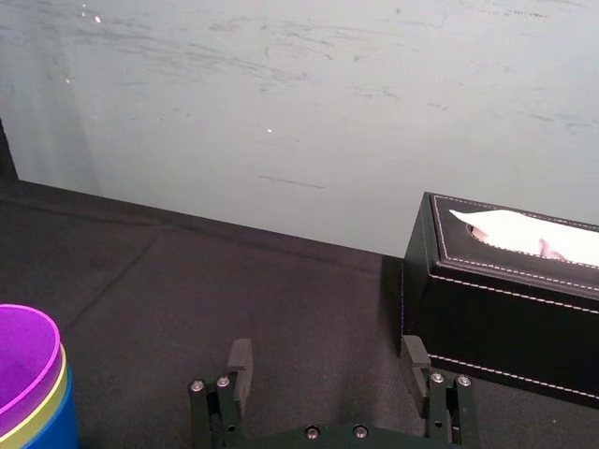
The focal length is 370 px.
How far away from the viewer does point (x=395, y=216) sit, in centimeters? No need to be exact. Depth: 68cm.
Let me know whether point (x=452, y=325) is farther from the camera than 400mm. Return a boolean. False
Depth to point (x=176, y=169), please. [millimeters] Point (x=176, y=169) sits about 732mm away.
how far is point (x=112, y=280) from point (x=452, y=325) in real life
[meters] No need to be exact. 0.29m
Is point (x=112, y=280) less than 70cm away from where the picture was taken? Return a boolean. True
